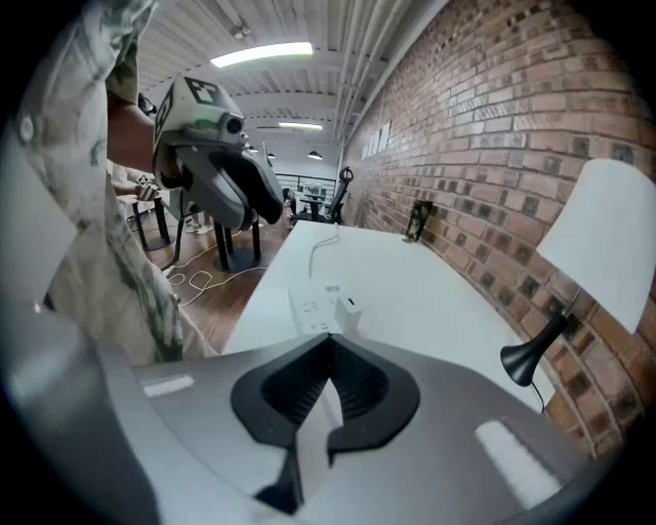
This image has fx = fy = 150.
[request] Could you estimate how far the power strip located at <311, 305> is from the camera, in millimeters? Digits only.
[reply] 232
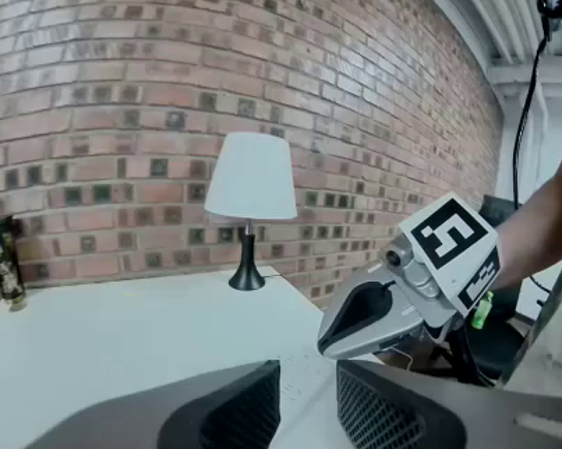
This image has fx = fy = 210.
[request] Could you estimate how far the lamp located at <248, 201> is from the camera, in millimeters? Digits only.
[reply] 423
